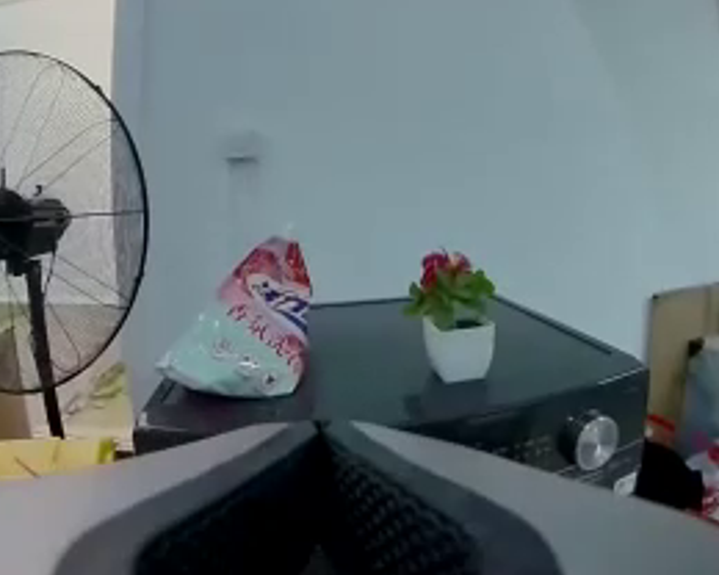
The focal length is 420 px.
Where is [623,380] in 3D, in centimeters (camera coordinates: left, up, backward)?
(-30.6, -11.4, -45.0)

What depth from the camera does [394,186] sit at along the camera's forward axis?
1114mm

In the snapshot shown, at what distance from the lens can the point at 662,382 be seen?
1.364m

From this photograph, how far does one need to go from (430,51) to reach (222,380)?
1.041 metres

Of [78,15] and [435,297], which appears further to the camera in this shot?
[78,15]

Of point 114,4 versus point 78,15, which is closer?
point 114,4

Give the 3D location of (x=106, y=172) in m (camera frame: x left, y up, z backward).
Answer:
(0.678, 0.293, -0.970)

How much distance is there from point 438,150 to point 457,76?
0.227 m

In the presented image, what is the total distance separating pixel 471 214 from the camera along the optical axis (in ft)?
3.795

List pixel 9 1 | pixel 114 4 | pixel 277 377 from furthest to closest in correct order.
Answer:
pixel 9 1, pixel 114 4, pixel 277 377

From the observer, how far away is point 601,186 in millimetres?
1199

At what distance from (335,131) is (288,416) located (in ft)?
2.775

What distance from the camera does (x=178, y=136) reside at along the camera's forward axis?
3.335ft

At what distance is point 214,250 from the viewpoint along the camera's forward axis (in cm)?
109.0

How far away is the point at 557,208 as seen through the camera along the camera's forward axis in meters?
1.190

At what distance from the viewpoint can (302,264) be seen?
64.2 cm

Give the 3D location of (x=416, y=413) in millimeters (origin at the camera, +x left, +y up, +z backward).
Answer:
(-58, -128, -424)

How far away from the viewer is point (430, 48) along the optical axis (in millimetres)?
1047

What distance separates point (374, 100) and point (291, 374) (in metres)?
0.847

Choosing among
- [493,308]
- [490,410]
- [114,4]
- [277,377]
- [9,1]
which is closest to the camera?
[490,410]

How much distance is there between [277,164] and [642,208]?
1179mm

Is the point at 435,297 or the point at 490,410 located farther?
the point at 435,297

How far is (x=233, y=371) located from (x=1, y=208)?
758 millimetres
